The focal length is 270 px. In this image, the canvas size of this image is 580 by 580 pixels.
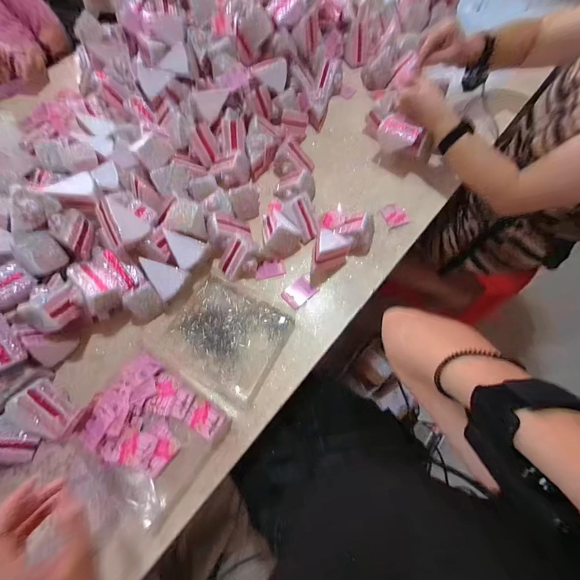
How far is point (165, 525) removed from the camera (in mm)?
391

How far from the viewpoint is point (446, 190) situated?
0.590 metres

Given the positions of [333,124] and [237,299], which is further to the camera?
[333,124]

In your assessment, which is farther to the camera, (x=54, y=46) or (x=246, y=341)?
(x=54, y=46)

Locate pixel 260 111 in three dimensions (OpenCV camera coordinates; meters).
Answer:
(-0.071, -0.426, 0.653)

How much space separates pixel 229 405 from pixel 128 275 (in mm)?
293

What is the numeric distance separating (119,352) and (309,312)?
0.345 metres

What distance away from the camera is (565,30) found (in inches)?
20.93

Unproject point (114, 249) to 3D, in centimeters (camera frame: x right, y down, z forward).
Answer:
(-30.8, -7.1, 48.1)

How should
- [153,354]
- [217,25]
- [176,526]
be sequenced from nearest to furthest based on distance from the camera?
[176,526] → [153,354] → [217,25]

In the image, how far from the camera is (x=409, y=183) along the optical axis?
619 mm

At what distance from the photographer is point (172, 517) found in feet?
1.295

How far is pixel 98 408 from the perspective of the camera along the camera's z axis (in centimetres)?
42.6

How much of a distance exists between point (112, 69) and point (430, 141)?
77.0cm

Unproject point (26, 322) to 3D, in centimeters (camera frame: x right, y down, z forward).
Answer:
(-42.3, 5.2, 44.0)

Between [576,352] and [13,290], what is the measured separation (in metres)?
1.832

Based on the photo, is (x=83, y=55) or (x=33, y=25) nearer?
(x=83, y=55)

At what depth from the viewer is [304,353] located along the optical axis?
494mm

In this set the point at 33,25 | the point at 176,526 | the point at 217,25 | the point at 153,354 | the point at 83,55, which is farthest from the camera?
the point at 33,25

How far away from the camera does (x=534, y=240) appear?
63.2 centimetres

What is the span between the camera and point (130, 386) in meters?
0.447

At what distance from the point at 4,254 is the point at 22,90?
0.648 meters

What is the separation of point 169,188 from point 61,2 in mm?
2383
